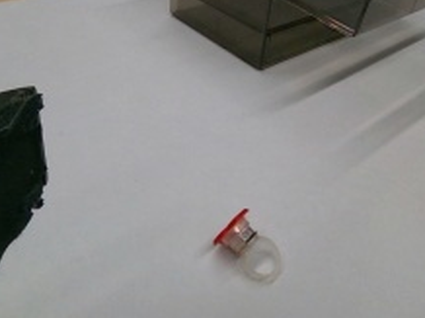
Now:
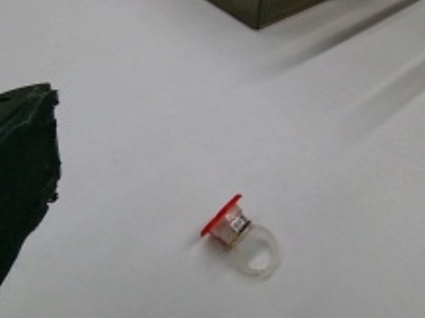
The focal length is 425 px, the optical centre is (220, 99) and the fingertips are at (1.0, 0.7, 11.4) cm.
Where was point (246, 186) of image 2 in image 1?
[251, 203]
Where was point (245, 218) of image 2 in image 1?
[252, 229]
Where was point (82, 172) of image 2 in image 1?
[98, 190]
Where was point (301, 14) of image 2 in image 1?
[300, 57]
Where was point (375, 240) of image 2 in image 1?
[369, 253]
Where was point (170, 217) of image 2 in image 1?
[184, 229]
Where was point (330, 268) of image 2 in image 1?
[328, 275]
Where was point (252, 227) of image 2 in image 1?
[258, 238]
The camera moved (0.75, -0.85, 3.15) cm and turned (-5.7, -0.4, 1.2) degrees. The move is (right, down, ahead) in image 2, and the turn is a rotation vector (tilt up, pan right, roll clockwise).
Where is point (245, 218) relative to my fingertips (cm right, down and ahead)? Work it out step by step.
In image 1: (252, 229)
Lens distortion: small
Without the rotation = (252, 229) rotated by (5.7, 0.4, -1.2) degrees = (256, 183)
Parallax in y = 183 - 218 = -35 px
Pixels from centre = 183 - 99 = 84 px
Depth = (focal length · move down - pixels from centre · move ahead) / parallax = (425 · (-0.85) - 84 · 3.15) / (-35) = (-361.25 - 264.6) / (-35) = -625.85 / (-35) = 17.9 cm
Right of the camera = (x - centre x) · depth / focal length = (245 - 220) · 17.9 / 425 = 1.1 cm
Down from the camera = (y - centre y) · depth / focal length = (218 - 99) · 17.9 / 425 = 5.0 cm
Offset = (right, down, depth) - fingertips = (1.1, 5.0, 17.9) - (1.0, 0.7, 11.4) = (0.1, 4.3, 6.5) cm
Between the fingers? no
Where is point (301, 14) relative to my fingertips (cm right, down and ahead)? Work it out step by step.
In image 1: (300, 57)
Lens distortion: small
Without the rotation = (300, 57) rotated by (5.7, 0.4, -1.2) degrees = (303, 12)
Parallax in x = 303 - 301 = 2 px, too small to triangulate
Estimated depth ≈ 35.5 cm
Right of the camera = (x - centre x) · depth / focal length = (301 - 220) · 35.5 / 425 = 6.8 cm
Down from the camera = (y - centre y) · depth / focal length = (14 - 99) · 35.5 / 425 = -7.1 cm
Offset = (right, down, depth) - fingertips = (6.8, -7.1, 35.5) - (1.0, 0.7, 11.4) = (5.8, -7.8, 24.1) cm
Between the fingers? no
